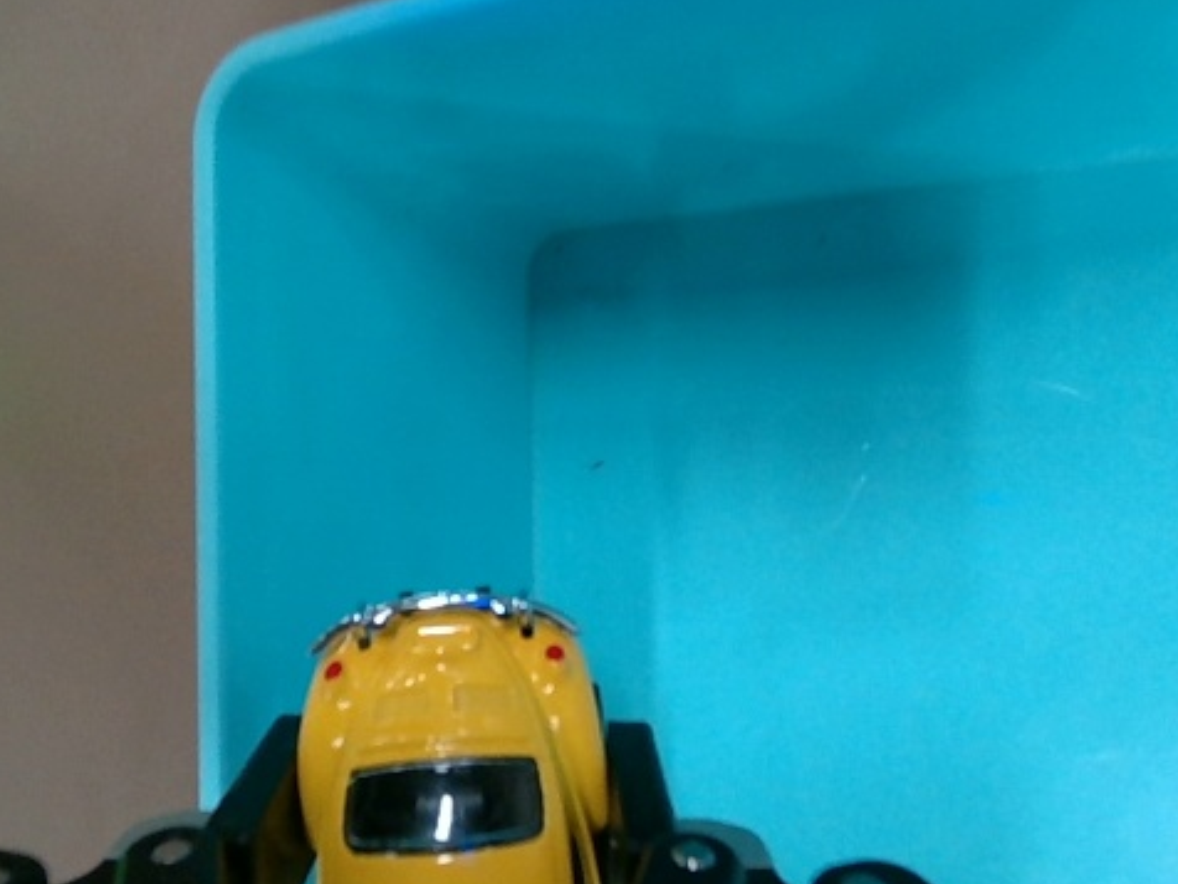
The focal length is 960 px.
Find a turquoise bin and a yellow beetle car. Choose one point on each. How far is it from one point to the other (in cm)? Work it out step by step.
Turquoise bin: pixel (798, 278), depth: about 21.3 cm
Yellow beetle car: pixel (451, 731), depth: about 13.0 cm
Gap in the image plane: about 10.2 cm
Depth gap = 21.3 - 13.0 = 8.3 cm
Total distance = sqrt(gap in the image plane^2 + depth gap^2) = sqrt(10.2^2 + 8.3^2) = 13.2 cm
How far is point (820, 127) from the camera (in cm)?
17.7
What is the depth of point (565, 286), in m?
0.239
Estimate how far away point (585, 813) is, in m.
0.134
